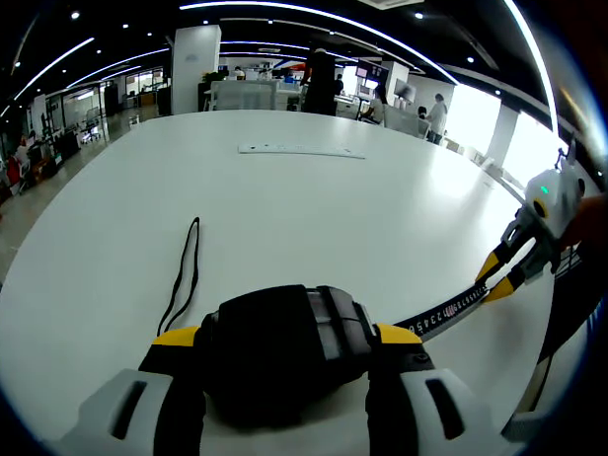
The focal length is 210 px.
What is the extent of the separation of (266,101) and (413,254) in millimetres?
1524

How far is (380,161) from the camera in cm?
48.7

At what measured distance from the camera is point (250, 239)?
207mm

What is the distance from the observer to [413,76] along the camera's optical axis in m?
4.624

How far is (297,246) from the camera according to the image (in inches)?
8.30

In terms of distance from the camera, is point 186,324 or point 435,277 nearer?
point 186,324

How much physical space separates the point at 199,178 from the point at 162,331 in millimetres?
238

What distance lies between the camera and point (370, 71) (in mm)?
2740

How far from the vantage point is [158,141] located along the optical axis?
1.372 feet

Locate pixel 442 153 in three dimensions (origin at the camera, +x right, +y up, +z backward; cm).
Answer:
(82.3, 44.5, -97.5)

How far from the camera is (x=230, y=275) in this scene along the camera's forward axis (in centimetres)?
16.9

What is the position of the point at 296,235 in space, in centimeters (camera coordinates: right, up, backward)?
(-0.8, -0.8, -22.3)

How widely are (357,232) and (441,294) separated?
127 mm

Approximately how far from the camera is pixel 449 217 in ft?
1.095

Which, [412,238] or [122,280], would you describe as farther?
[412,238]

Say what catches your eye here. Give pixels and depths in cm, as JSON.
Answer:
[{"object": "black tape measure case", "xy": [285, 363], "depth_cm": 5.9}]

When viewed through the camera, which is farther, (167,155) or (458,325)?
(167,155)

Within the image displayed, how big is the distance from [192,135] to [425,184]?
1.993 ft
